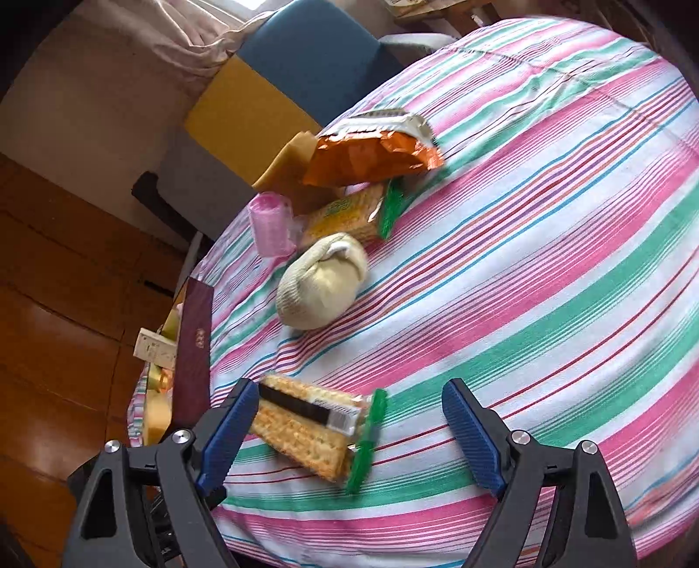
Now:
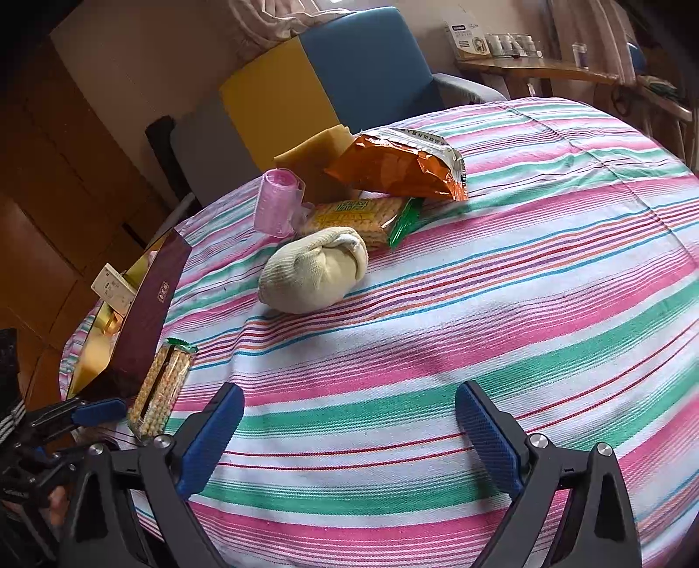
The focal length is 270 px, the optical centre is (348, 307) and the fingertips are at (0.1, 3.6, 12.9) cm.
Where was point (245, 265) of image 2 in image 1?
[264, 291]
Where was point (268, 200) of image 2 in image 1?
[262, 228]
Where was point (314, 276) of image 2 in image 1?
[318, 293]
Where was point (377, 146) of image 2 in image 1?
[338, 143]
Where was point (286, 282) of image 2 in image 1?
[296, 306]
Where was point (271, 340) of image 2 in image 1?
[303, 358]
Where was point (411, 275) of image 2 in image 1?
[410, 259]
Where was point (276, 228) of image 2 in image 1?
[280, 248]
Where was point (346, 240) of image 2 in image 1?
[337, 248]
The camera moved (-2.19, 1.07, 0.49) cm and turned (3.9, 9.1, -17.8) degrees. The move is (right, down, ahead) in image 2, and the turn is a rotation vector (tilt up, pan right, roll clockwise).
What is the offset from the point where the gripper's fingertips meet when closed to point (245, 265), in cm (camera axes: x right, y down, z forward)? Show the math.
Match in image 1: (264, 291)
Lens distortion: too large to triangulate
Depth ≈ 26.9 cm
Right of the camera ≈ -11.0 cm
Down from the camera ≈ -4.4 cm
Offset = (right, down, depth) − fingertips = (-11.0, -4.4, 26.9) − (0.1, 3.6, 12.9) = (-11.1, -8.0, 14.0) cm
Would closing now pinch that exact spot? no
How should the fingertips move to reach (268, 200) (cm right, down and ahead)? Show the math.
Match in image 1: (262, 228)
Lens distortion: too large to triangulate
Depth ≈ 22.9 cm
Right of the camera ≈ -7.5 cm
Down from the camera ≈ -9.9 cm
Offset = (right, down, depth) − fingertips = (-7.5, -9.9, 22.9) − (0.1, 3.6, 12.9) = (-7.6, -13.5, 10.0) cm
Would closing now pinch that exact spot? no
